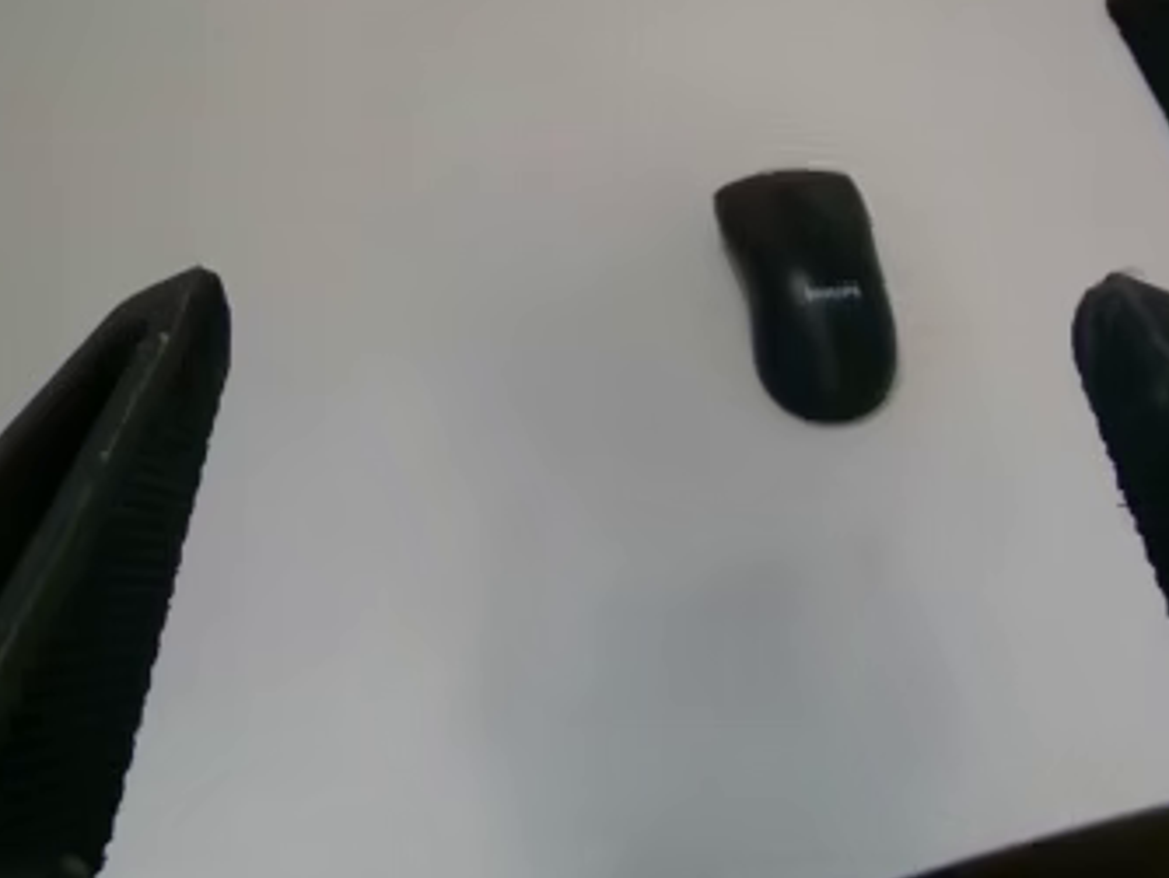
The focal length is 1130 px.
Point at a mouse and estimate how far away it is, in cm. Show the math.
Location: (789, 211)
Opposite edges: (780, 172), (847, 422)
Size in pixels = √((847 - 780)² + (422 - 172)²) = 259 px
Actual size ≈ 10.6 cm
Depth = focal length · actual size / size in pixels = 1130 · 10.6 / 259 = 46.2 cm
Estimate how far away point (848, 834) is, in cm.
35.4
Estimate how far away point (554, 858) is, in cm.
35.1
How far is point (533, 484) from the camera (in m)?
0.420
